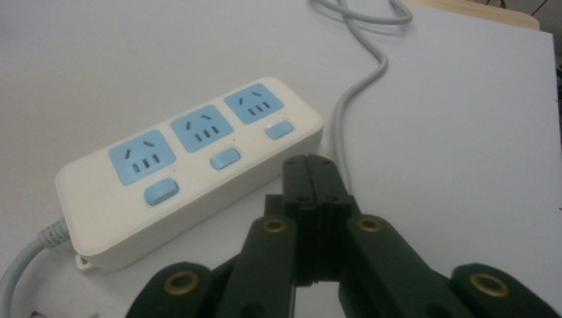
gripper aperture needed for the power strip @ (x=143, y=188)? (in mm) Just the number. 72
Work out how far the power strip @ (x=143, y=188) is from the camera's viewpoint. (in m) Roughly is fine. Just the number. 0.17
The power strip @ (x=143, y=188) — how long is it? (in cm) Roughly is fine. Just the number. 16
